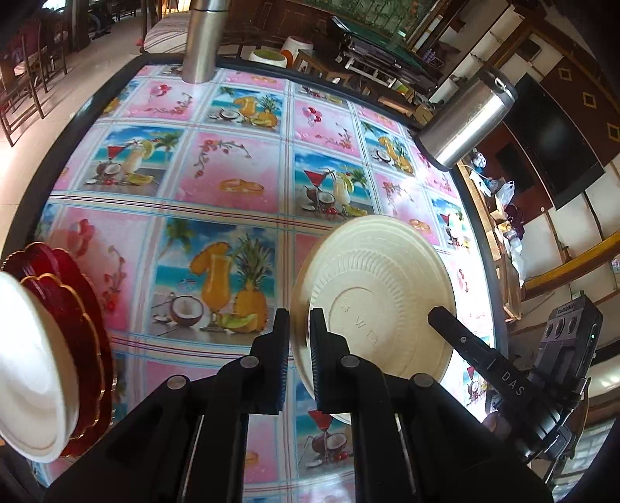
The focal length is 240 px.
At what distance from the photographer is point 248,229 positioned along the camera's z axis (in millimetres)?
260

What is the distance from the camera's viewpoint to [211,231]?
0.246m

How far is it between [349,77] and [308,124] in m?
1.456

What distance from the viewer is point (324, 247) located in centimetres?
13.6

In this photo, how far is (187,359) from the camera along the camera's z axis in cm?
18.8

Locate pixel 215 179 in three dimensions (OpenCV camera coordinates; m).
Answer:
(-0.101, -0.091, 0.272)

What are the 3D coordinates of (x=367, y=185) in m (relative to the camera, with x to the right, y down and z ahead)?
(0.113, -0.109, 0.360)

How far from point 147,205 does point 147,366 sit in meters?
0.173

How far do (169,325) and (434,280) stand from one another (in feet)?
0.793

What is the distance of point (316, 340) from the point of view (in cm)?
9.5

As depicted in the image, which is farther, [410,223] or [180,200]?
[410,223]

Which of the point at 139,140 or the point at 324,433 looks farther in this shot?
the point at 139,140

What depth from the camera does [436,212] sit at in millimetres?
413

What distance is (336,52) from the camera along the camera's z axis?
1619mm

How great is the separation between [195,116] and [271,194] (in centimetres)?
19.0

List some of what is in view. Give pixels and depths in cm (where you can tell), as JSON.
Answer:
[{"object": "table", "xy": [233, 174], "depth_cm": 28.3}, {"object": "cream paper plate", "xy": [380, 294], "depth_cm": 19.0}, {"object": "white plate", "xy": [31, 368]}]

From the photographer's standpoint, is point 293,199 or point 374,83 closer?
point 293,199

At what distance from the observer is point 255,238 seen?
10.21 inches
